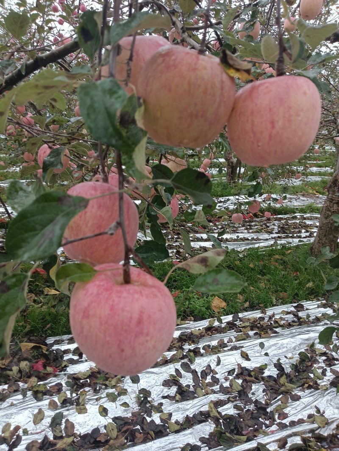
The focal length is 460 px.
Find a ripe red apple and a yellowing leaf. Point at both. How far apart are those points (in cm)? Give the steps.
Ripe red apple: at (122, 319), depth ≈ 36.0 cm
Yellowing leaf: at (235, 66), depth ≈ 38.0 cm
Offset across the image ≈ 22.4 cm
Depth offset = 38.0 - 36.0 = 2.0 cm
Straight-line distance = √(offset across the image² + depth offset²) = √(22.4² + 2.0²) = 22.5 cm
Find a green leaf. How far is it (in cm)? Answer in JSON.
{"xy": [42, 226], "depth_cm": 34.2}
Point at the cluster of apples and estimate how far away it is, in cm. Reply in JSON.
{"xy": [217, 104], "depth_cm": 39.0}
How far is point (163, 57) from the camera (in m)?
0.38
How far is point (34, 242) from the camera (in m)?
0.34
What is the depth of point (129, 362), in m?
0.38
